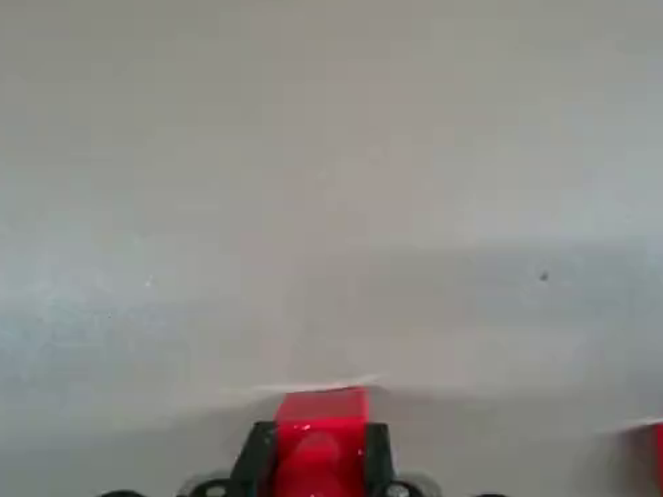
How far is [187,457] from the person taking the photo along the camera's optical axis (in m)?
0.19

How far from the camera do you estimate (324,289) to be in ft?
0.66

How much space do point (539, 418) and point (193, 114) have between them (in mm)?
180

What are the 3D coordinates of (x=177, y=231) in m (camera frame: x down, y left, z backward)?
(-0.006, 0.059, -0.203)

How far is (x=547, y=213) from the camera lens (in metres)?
0.20

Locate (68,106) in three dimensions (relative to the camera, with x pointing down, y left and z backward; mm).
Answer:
(-55, 102, -208)

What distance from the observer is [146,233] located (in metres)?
0.20

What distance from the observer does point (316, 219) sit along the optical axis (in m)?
0.20

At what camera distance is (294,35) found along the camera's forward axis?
0.21m

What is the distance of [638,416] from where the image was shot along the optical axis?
19.5 centimetres

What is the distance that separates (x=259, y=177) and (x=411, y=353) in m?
0.09

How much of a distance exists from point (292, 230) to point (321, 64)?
0.221ft

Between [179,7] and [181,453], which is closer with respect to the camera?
[181,453]

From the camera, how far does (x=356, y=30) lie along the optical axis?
0.21 meters

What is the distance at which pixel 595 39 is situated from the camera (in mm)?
213

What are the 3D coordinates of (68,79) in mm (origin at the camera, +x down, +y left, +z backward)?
(-66, 102, -210)

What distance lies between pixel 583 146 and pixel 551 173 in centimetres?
1.8

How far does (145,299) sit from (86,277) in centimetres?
2.4

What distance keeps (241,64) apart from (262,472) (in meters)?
0.16
